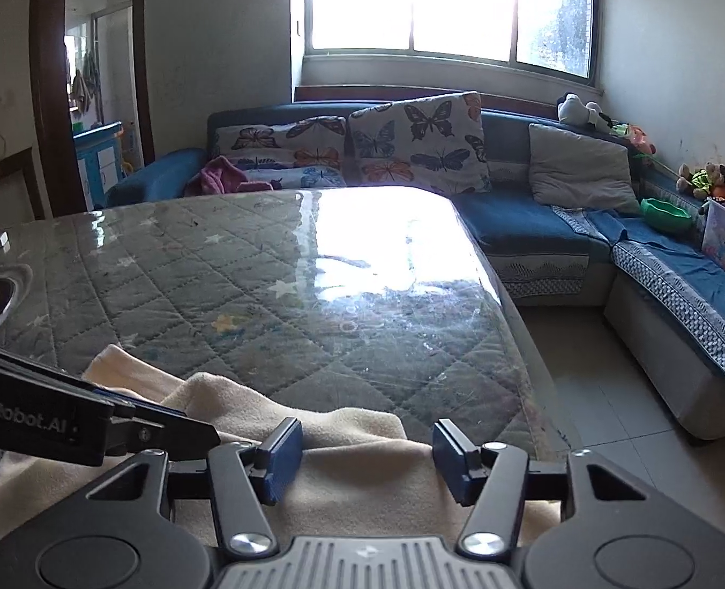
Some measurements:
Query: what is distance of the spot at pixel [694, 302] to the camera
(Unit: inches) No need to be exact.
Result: About 36 inches
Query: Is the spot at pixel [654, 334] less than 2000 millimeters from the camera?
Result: Yes
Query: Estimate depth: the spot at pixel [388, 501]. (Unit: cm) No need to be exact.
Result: About 14 centimeters
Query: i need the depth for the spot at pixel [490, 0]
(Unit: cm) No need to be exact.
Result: About 209 centimeters
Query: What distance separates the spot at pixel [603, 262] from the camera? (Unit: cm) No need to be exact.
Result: About 132 centimeters
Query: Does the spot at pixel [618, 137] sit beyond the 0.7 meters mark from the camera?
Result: Yes
